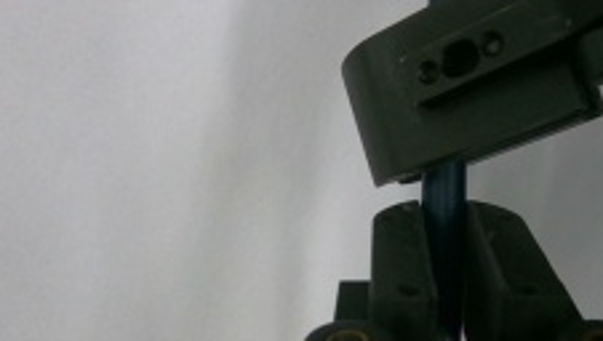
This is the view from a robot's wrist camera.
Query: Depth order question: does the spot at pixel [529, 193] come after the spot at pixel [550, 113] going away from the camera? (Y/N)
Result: Y
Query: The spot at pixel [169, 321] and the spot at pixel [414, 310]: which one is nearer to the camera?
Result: the spot at pixel [414, 310]
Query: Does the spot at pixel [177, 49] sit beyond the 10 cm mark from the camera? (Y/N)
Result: Y
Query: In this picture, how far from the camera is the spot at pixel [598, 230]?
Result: 16.5 cm
